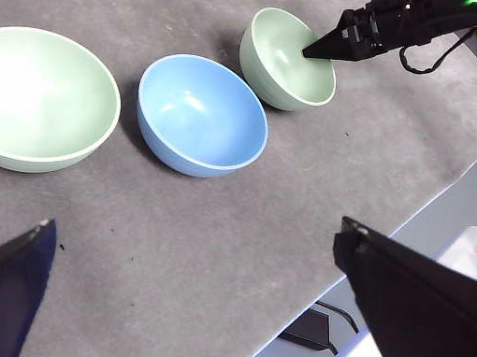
<question>What forward distance along the approach axis separates the fingertips from the blue bowl at pixel (x=202, y=118), in centimetres?</question>
<answer>32.5 centimetres.</answer>
<question>In this picture, the top green bowl at pixel (x=27, y=97) is left of the gripper or right?</question>
<answer>Left.</answer>
<question>How far does the TCP still need to travel forward to reach the level of the top green bowl at pixel (x=27, y=97), in centimetres?</question>
<answer>26.5 centimetres.</answer>
